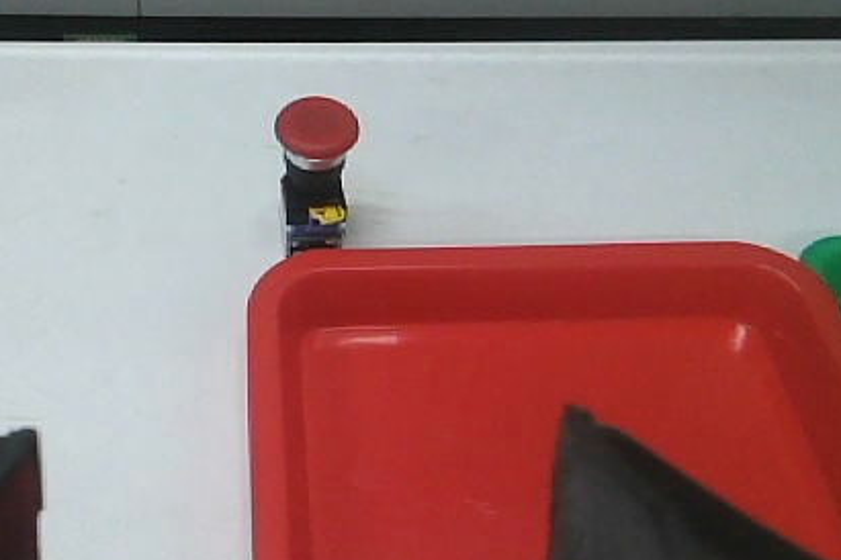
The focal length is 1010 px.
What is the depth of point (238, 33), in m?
0.609
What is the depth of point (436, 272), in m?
0.461
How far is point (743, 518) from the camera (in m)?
0.090
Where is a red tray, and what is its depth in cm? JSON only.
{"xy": [412, 377], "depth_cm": 45.6}
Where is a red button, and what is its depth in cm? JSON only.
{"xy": [318, 127], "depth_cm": 45.6}
